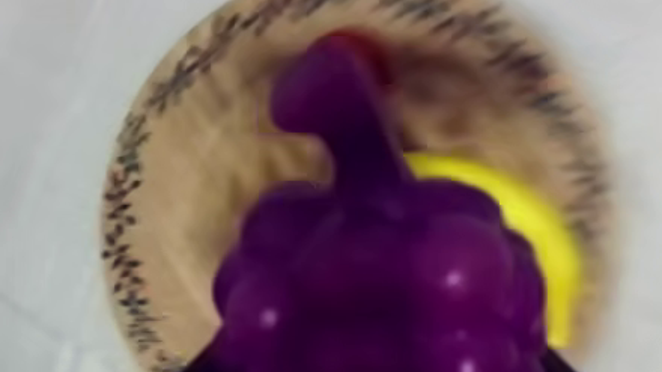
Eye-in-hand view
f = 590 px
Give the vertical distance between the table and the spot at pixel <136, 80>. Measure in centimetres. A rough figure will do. 0 cm
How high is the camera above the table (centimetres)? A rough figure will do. 33 cm
